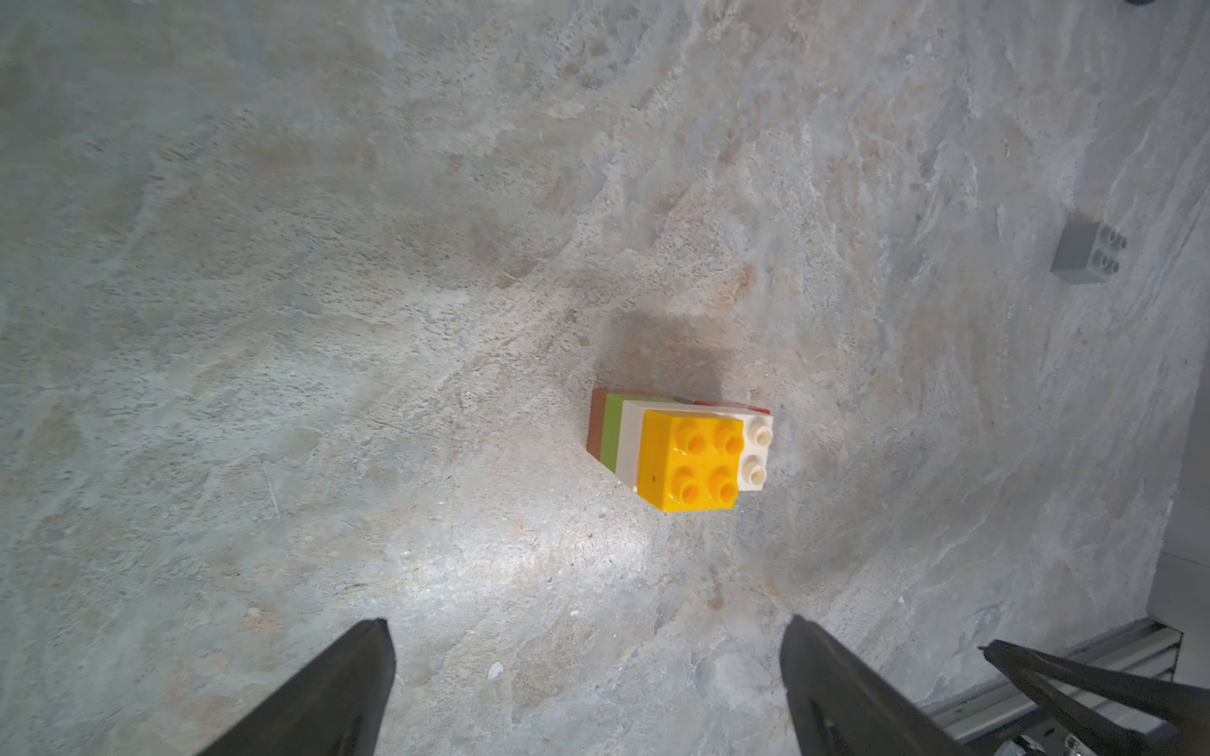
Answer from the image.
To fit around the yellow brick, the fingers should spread 3.5 cm.
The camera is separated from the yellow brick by 14.5 cm.
